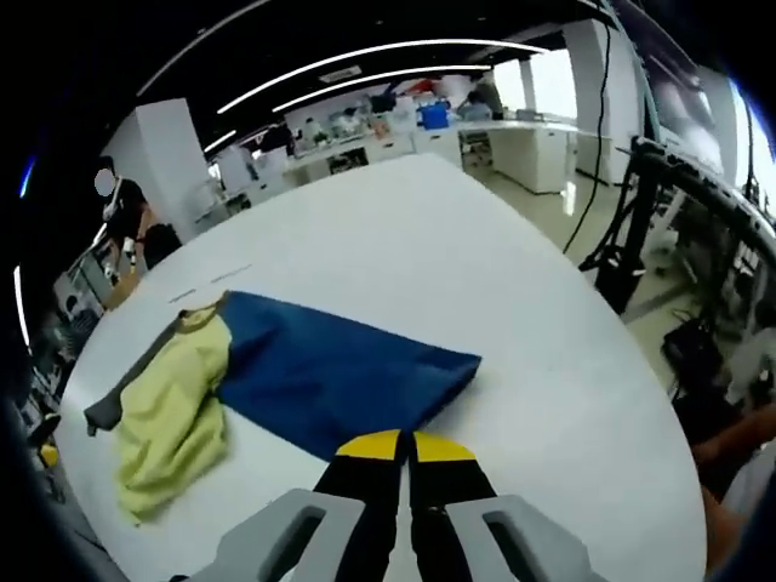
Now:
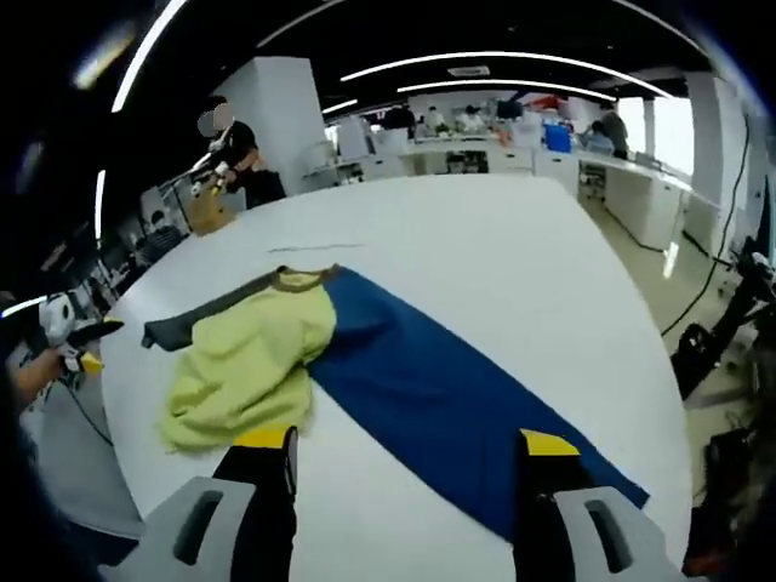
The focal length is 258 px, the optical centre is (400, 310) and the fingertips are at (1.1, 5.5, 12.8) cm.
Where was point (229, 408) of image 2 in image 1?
[160, 457]
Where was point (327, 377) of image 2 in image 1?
[234, 396]
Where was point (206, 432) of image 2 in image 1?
[152, 489]
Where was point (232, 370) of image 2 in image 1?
[158, 423]
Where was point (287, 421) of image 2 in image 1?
[211, 449]
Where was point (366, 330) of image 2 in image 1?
[257, 340]
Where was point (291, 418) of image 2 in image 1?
[213, 445]
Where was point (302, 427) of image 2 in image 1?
[225, 452]
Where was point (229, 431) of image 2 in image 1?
[169, 479]
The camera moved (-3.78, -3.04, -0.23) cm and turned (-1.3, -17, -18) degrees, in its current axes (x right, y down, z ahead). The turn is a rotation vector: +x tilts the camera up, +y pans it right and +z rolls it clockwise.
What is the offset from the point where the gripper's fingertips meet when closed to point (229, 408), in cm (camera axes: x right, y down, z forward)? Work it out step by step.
Same point in image 1: (160, 457)
Lens distortion: large, but it has little effect on this depth
Without the rotation = (160, 457) rotated by (1.3, 17, 18) degrees = (251, 367)
Parallax in y = 367 - 408 = -41 px
Pixels from centre = 367 - 310 = 57 px
Depth = (focal length · move down - pixels from centre · move ahead) / parallax = (258 · (-3.04) - 57 · (-0.23)) / (-41) = (-784.32 - (-13.11)) / (-41) = -771.21 / (-41) = 18.8 cm
Right of the camera ≈ -15.9 cm
Down from the camera ≈ 9.1 cm
Offset = (right, down, depth) - fingertips = (-15.9, 9.1, 18.8) - (1.1, 5.5, 12.8) = (-17.0, 3.6, 6.0) cm
Between the fingers? no
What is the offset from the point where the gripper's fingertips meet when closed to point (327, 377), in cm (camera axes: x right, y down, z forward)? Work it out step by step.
Same point in image 1: (234, 396)
Lens distortion: large, but it has little effect on this depth
Without the rotation = (234, 396) rotated by (1.3, 17, 18) degrees = (313, 342)
Parallax in y = 342 - 377 = -35 px
Pixels from centre = 342 - 310 = 32 px
Depth = (focal length · move down - pixels from centre · move ahead) / parallax = (258 · (-3.04) - 32 · (-0.23)) / (-35) = (-784.32 - (-7.36)) / (-35) = -776.96 / (-35) = 22.2 cm
Right of the camera ≈ -6.6 cm
Down from the camera ≈ 6.1 cm
Offset = (right, down, depth) - fingertips = (-6.6, 6.1, 22.2) - (1.1, 5.5, 12.8) = (-7.7, 0.6, 9.4) cm
Between the fingers? no
